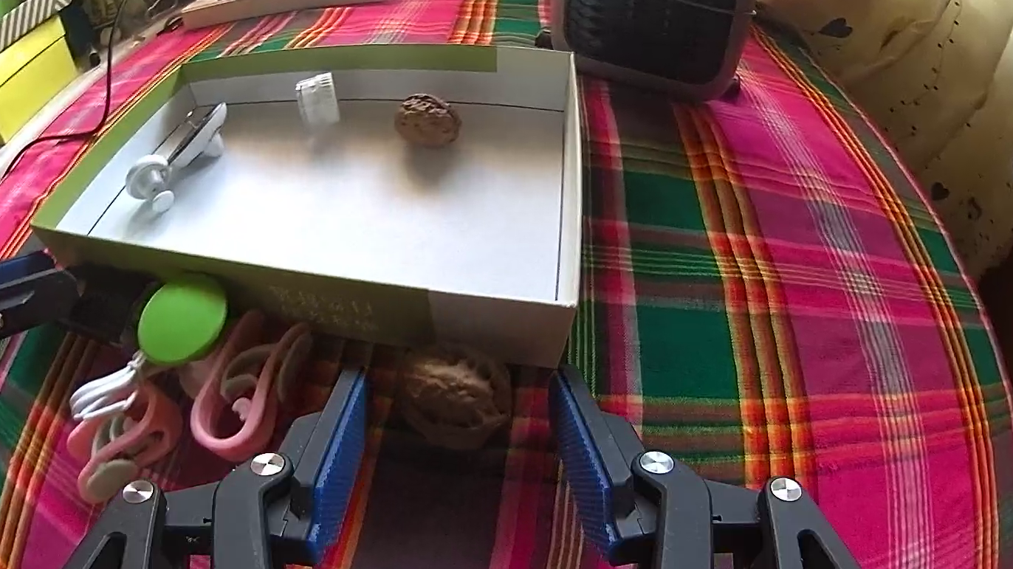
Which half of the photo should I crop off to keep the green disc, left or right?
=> right
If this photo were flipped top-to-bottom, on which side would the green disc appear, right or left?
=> left
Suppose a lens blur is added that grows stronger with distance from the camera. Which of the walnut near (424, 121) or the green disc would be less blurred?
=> the green disc
